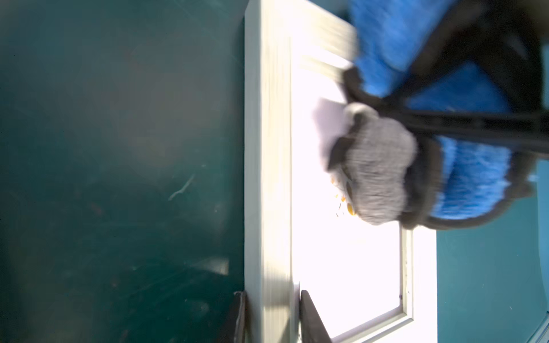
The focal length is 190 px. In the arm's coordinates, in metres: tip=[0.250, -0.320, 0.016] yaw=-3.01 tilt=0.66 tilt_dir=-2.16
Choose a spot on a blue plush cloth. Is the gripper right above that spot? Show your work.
Blue plush cloth: pixel (395, 25)
Going straight down, the gripper lands at: (272, 286)
Gap right in the image ≈ 0.042 m
Gap up in the image ≈ 0.111 m
Image right, in the arm's axes = (cos(yaw), sin(yaw)) = (cos(-3.01), sin(-3.01)) = (-0.991, -0.131)
Image up, in the arm's axes = (-sin(yaw), cos(yaw)) = (0.131, -0.991)
Move = gap right · image right + gap up · image up = 0.042 · (-0.991, -0.131) + 0.111 · (0.131, -0.991) = (-0.027, -0.116) m
New position = tip + move = (0.250, -0.320) + (-0.027, -0.116) = (0.223, -0.436) m
Length of the move = √((-0.027)² + (-0.116)²) = 0.119 m
Lined up (within 0.02 m)? 0.119 ≥ 0.02, so no
